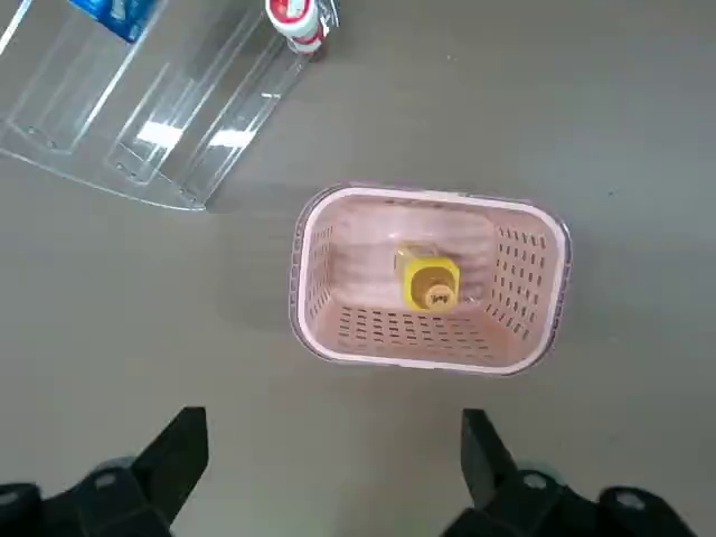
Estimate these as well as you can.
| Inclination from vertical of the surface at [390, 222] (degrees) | 87 |
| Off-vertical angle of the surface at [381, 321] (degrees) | 6 |
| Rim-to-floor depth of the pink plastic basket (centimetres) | 17.2 |
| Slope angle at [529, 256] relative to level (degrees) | 84 |
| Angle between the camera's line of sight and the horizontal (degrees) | 80 |
